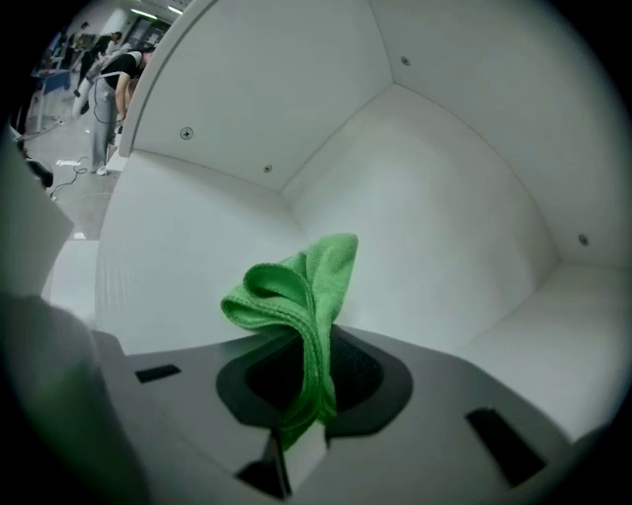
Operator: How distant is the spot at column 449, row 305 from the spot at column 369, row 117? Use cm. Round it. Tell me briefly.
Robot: Somewhere around 30 cm.
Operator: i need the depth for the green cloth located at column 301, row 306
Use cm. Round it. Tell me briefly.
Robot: I'd estimate 10 cm.
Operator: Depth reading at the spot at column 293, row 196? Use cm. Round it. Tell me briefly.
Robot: I'd say 26 cm.
